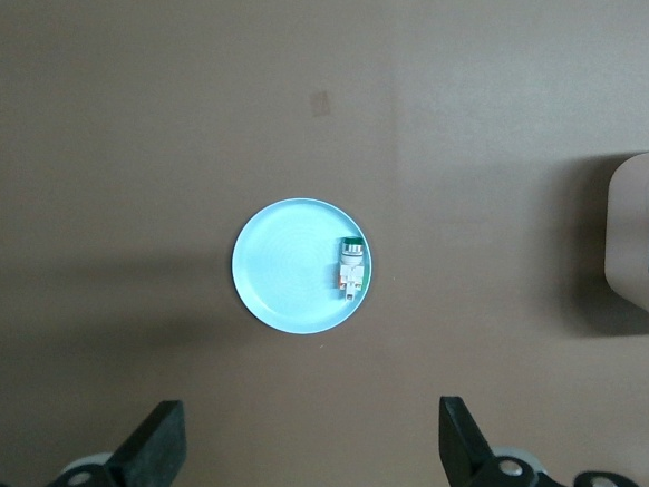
Prompt: Estimate how far from the lens the point at (362, 17) is. Round it. Tell me briefly.
Response: Roughly 54 cm.

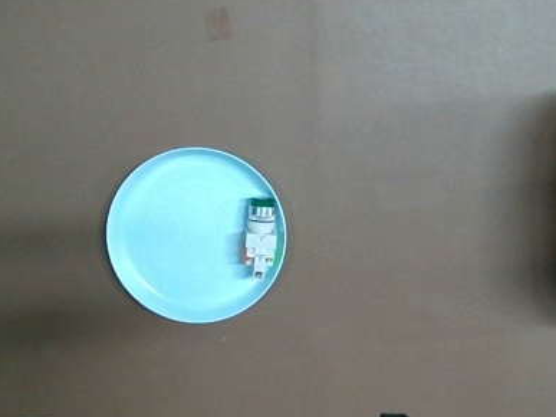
Prompt: Estimate how far from the lens the point at (10, 236) is. Round it. Tell me briefly.
Response: Roughly 57 cm.

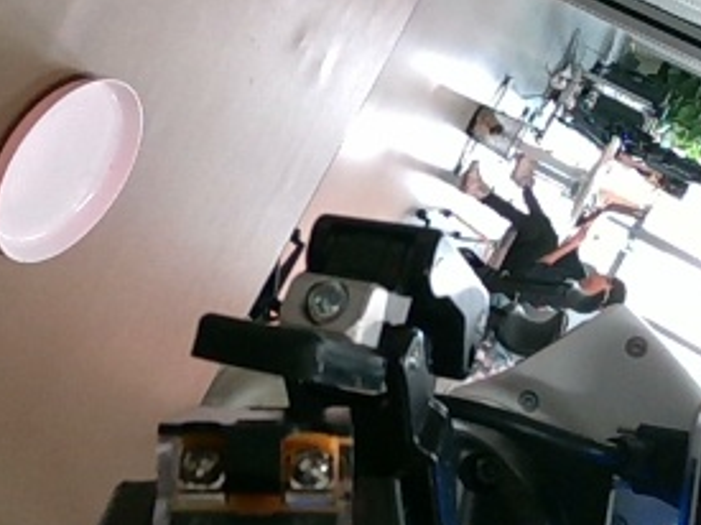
Prompt: Estimate how far from the lens the point at (432, 472) is. Round it. Tell me briefly.
Response: Roughly 32 cm.

